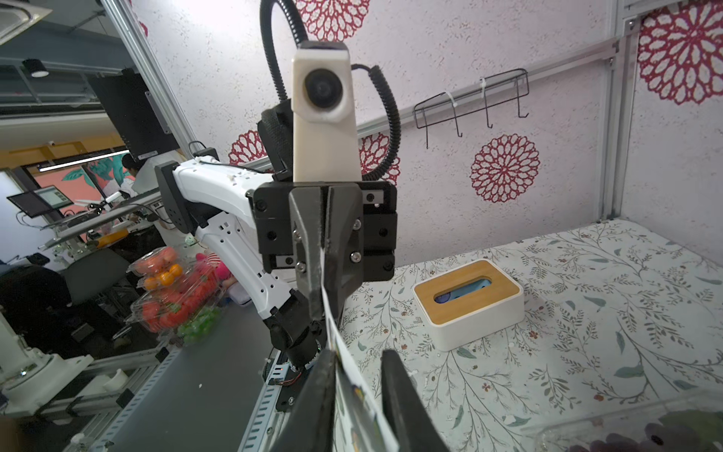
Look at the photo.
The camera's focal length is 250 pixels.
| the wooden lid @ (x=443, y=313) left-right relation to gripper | right |
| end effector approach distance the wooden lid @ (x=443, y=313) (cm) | 28.3 |
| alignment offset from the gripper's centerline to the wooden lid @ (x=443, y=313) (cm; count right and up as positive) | (15.2, -25.9) |
